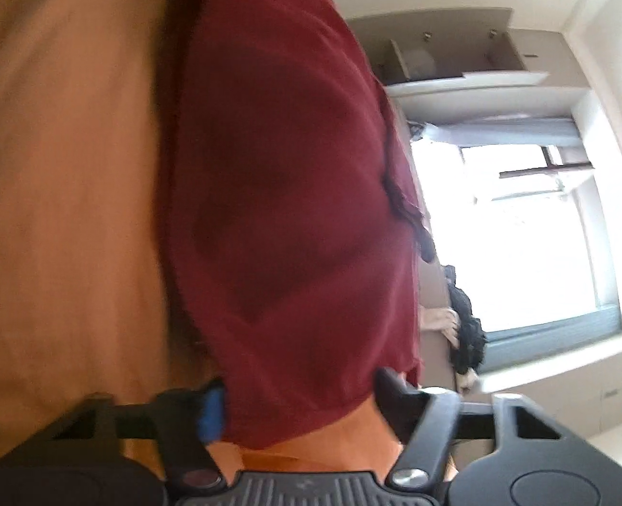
how far the spot at pixel (439, 380) from the spot at pixel (603, 216)
(Unit: m) Return JSON.
Answer: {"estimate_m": 2.05}
how far the spot at pixel (434, 138) from the spot at pixel (522, 317)
(Unit: m) Return JSON.
Answer: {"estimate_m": 1.52}
how far the spot at pixel (436, 46) from the spot at pixel (512, 94)
(Unit: m) Return JSON.
Answer: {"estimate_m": 0.64}
Does the camera see the spot at pixel (439, 380) from a shorter distance than the spot at pixel (434, 138)? Return JSON.
Answer: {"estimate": true}
Along the viewing direction, how far away is the spot at pixel (512, 94)? (Unit: m) Return JSON.
Answer: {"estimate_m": 2.01}
Find the depth of the spot at pixel (522, 317). (Unit: m) Return JSON.
Answer: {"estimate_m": 2.42}
Please tell me the depth of the spot at pixel (603, 216) as seen from the camera. (Unit: m) Return JSON.
Answer: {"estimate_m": 2.19}
